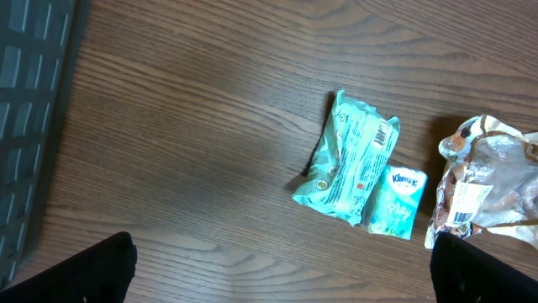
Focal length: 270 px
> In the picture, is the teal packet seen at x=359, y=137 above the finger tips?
Yes.
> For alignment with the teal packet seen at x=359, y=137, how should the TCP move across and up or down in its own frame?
It's 8.9 cm to the right and 3.4 cm down.
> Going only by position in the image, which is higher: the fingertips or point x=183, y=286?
The fingertips are higher in the image.
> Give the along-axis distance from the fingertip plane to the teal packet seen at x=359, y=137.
18.0 cm along the approach axis.
